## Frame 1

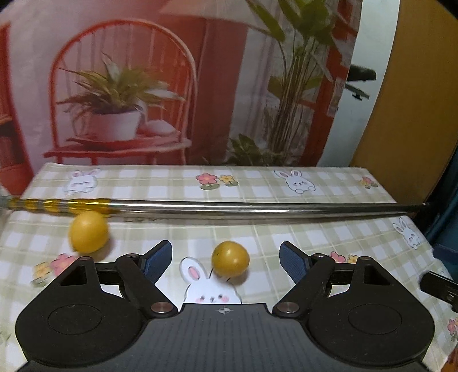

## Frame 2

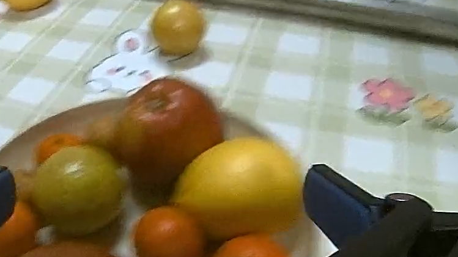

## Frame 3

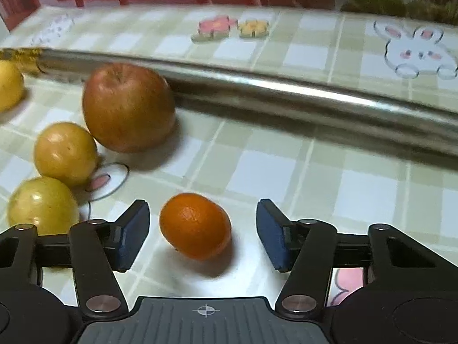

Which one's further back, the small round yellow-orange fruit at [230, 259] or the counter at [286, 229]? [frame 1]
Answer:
the counter
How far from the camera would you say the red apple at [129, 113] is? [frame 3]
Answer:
21.1 cm
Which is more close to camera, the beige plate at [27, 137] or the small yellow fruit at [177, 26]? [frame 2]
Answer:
the beige plate
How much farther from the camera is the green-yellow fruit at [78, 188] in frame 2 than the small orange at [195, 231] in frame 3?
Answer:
7.7 cm
